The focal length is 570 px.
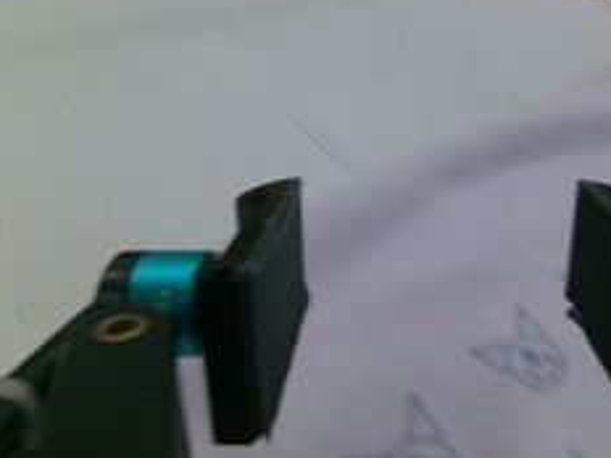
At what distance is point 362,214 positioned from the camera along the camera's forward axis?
21.2 cm

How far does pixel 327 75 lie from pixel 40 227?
151 mm

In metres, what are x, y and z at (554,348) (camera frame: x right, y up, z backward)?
(0.080, -0.039, -0.177)

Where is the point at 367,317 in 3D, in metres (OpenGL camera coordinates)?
(0.020, -0.027, -0.179)

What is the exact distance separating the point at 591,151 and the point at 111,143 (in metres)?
0.217

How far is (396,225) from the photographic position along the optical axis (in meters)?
0.210

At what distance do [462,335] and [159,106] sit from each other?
0.154 meters

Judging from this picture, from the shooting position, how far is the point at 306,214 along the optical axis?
0.685 feet

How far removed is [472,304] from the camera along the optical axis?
0.187 m

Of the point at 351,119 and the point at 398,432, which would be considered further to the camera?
the point at 351,119

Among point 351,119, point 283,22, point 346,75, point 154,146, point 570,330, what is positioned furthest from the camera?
point 283,22

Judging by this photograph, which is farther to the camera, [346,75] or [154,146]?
[346,75]

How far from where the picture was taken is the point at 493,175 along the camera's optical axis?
24.0 cm

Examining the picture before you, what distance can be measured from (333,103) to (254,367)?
0.205m

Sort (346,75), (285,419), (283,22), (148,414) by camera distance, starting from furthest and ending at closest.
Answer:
(283,22) > (346,75) > (285,419) > (148,414)

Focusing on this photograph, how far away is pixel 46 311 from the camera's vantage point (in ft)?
0.554

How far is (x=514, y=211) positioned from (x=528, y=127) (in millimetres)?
70

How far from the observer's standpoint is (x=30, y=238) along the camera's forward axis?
0.187m

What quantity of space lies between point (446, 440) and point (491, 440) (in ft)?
0.042

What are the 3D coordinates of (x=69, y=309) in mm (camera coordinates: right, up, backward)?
(-65, -22, -170)

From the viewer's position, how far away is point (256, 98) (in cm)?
25.9

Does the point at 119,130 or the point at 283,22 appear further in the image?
the point at 283,22

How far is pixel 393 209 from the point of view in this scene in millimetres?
217
